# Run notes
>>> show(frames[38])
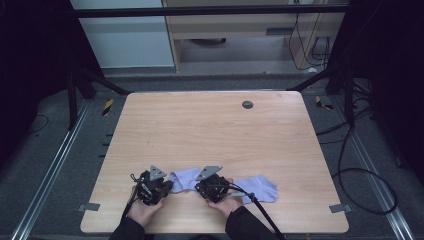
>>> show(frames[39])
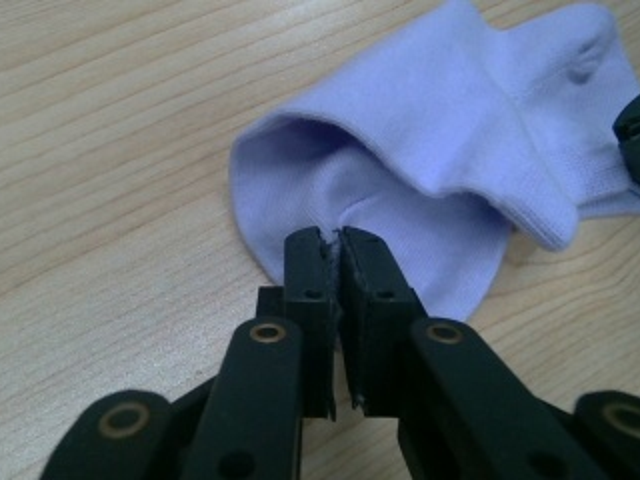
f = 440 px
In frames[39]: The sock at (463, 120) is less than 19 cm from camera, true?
yes

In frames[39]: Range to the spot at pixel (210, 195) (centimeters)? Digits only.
12.3

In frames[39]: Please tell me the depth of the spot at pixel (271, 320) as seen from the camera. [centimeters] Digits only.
7.2

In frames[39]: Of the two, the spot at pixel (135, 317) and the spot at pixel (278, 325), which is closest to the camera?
spot at pixel (278, 325)

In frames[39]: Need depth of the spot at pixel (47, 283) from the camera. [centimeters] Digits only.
10.9

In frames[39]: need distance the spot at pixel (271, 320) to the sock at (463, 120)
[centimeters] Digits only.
6.6

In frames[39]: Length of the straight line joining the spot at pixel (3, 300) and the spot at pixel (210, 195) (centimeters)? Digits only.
6.1

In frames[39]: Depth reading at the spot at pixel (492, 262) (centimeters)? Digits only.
11.0

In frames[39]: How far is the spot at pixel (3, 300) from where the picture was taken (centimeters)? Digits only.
10.6

